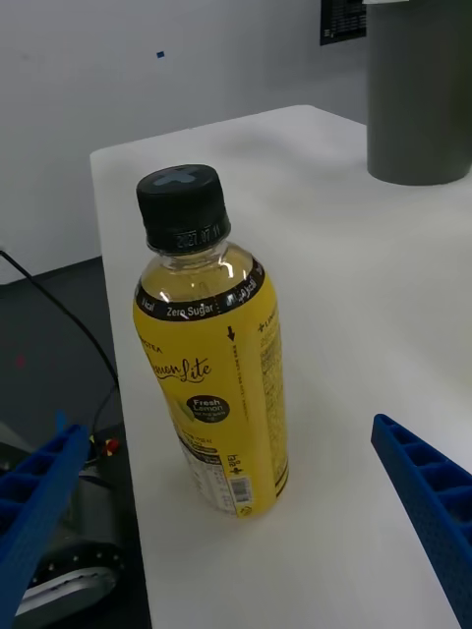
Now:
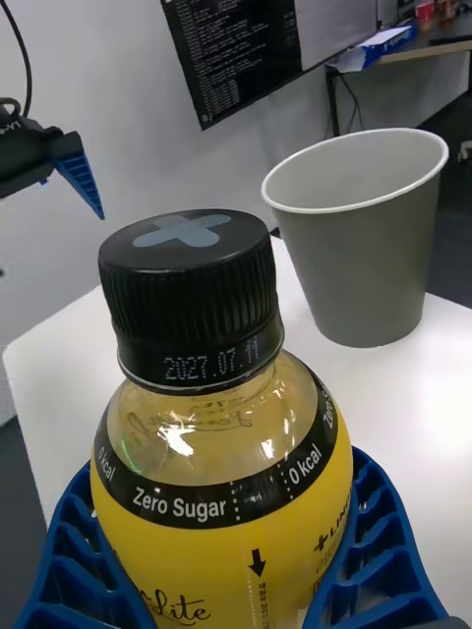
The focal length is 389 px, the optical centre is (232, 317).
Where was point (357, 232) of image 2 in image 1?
[436, 27]
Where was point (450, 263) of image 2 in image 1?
out of view
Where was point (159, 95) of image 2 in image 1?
[290, 6]
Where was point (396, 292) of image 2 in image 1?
[450, 119]
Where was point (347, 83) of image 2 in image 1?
out of view
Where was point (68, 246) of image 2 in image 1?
[161, 126]
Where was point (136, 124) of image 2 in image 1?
[259, 28]
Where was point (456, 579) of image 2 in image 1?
[414, 293]
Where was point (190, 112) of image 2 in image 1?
[313, 34]
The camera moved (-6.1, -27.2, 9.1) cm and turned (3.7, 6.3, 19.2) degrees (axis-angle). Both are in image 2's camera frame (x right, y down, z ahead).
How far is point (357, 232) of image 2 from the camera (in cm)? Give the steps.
Same point in image 1: (436, 27)
Lens distortion: too large to triangulate
Estimated depth ≈ 39.5 cm
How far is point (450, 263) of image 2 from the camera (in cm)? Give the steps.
Same point in image 1: out of view, so can't triangulate
Estimated depth ≈ 169.2 cm
